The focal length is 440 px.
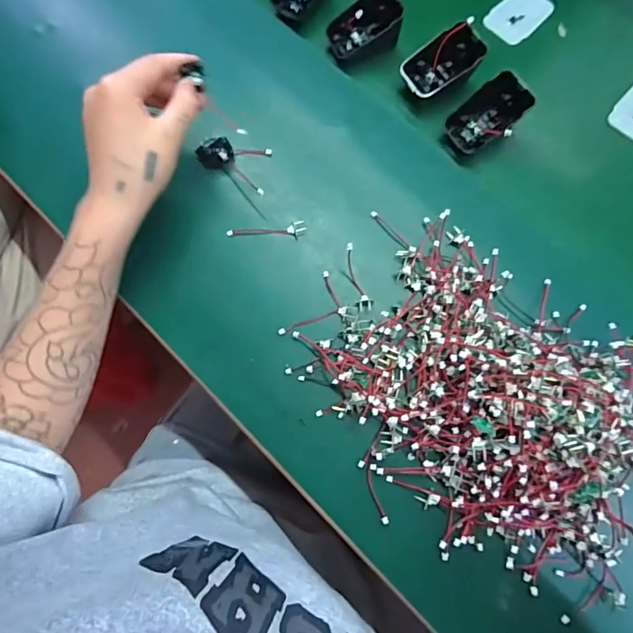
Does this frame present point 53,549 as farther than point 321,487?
No

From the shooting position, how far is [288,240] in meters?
0.386

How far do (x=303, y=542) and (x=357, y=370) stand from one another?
207 mm

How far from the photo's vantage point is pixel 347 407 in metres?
0.344

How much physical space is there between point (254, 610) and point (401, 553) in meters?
0.123

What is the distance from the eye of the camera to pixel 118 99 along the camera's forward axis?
30.2 cm

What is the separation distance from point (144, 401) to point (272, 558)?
87.6cm

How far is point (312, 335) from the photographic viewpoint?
0.365 m

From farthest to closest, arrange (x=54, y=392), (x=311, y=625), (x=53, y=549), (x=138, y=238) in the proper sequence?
1. (x=138, y=238)
2. (x=54, y=392)
3. (x=311, y=625)
4. (x=53, y=549)

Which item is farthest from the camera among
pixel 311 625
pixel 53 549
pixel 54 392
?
pixel 54 392

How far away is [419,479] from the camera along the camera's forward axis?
0.342 m

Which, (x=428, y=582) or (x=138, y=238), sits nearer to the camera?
(x=428, y=582)

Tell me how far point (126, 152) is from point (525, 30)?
1.347 feet

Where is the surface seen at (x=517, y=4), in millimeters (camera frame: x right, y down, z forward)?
(204, -318, 462)

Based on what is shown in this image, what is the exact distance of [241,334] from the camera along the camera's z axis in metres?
0.370

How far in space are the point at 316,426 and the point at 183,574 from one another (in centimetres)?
14.2

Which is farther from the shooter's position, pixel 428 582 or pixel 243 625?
pixel 428 582

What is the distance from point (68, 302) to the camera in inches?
12.24

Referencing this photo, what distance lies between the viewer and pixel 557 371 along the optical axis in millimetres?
324

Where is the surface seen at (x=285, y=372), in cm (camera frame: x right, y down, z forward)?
(-2.6, 4.6, 35.8)

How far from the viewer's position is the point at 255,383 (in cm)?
36.0

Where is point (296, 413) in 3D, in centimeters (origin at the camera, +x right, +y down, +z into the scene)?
(-1.6, 7.9, 35.3)

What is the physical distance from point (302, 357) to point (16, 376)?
8.32 inches
